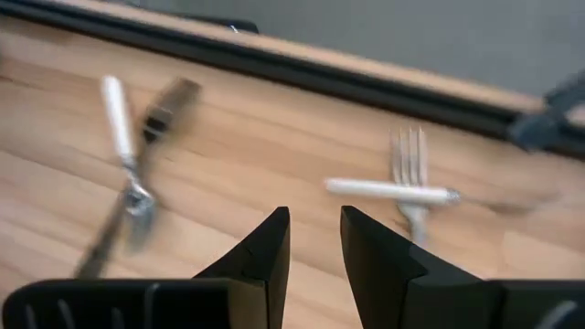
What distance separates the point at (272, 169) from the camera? Roughly 24.5 centimetres.
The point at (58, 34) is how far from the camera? It's 30.6 centimetres away.
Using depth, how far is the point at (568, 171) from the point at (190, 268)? Best guess: 29.4 centimetres.
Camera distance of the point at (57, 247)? 25.6 centimetres or so.
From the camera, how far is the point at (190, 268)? Looks like 23.7 centimetres.
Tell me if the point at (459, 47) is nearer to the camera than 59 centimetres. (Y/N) N
